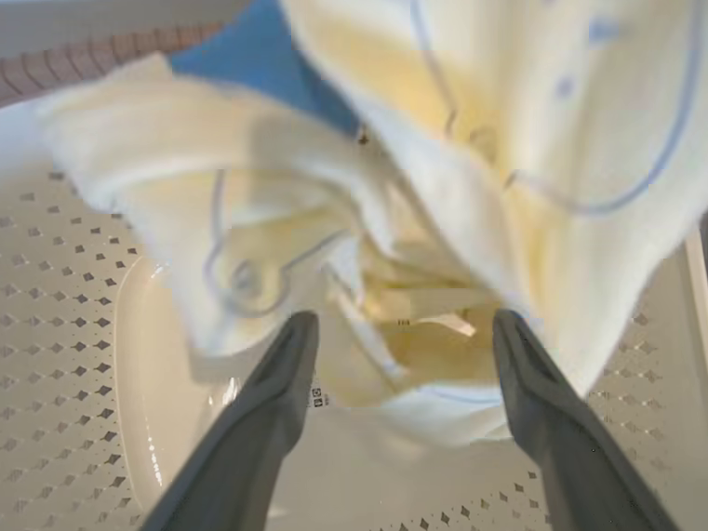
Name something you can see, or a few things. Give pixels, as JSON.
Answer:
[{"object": "clothes", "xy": [558, 117]}]

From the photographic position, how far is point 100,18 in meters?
0.15

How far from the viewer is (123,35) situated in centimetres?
15.6

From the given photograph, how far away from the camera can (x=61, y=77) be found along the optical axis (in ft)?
0.51

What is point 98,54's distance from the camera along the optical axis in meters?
0.15
